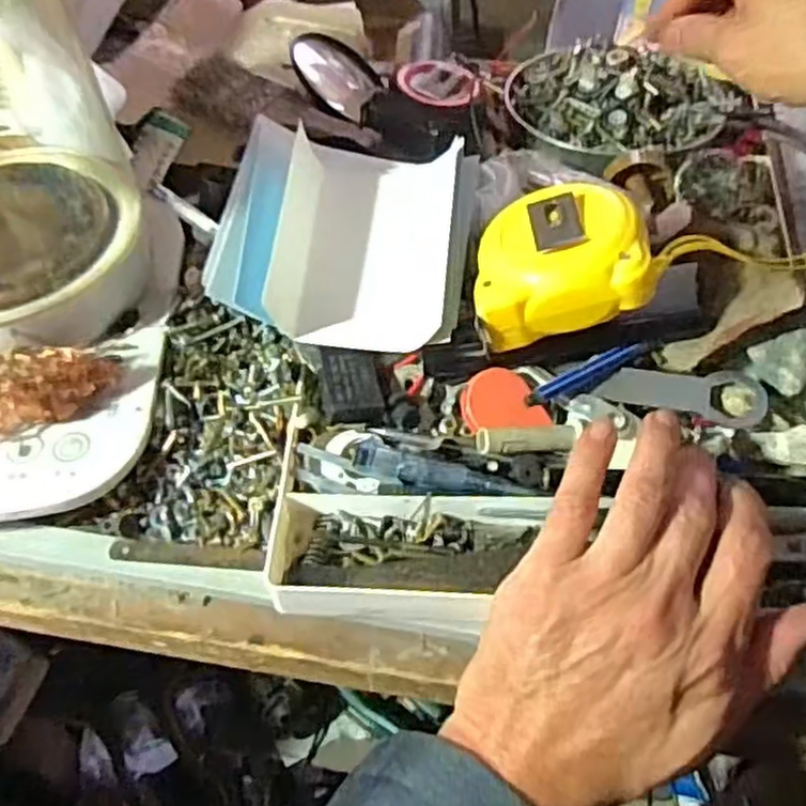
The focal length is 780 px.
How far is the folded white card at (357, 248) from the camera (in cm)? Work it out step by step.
Edges: (217, 228), (466, 257)
Real size ≈ 12.8 cm
Apparent size = √((466 - 217)² + (257 - 228)²) = 251 px
Depth = focal length · real size / apparent size = 780 · 12.8 / 251 = 39.8 cm
